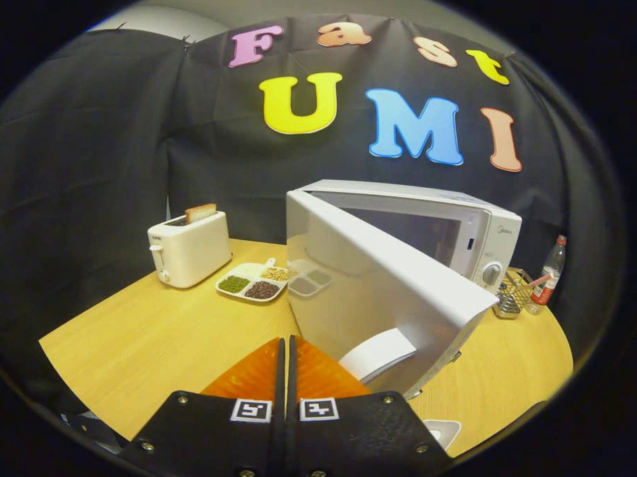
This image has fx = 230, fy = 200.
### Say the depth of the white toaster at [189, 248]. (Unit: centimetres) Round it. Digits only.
45

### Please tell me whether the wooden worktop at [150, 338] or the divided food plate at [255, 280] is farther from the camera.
divided food plate

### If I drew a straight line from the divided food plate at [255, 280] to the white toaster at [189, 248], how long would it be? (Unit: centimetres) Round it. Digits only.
18

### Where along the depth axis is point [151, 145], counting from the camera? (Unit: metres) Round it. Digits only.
0.67

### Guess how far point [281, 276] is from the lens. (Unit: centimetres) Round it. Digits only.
54

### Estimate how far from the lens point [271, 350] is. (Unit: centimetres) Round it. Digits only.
12

